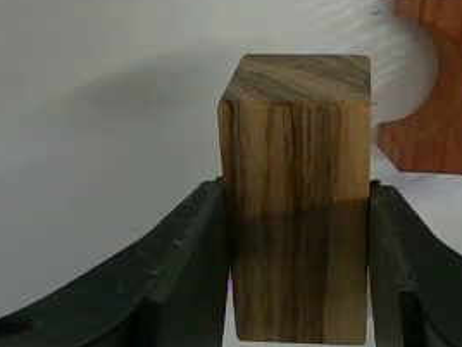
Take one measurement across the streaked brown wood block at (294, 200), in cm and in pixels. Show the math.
Real span ≈ 6.4 cm
Opposite edges: (294, 56), (294, 342)
Span in the image = 342 − 56 = 286 px
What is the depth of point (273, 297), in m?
0.15
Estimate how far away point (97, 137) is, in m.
0.23
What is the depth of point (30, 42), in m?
0.22
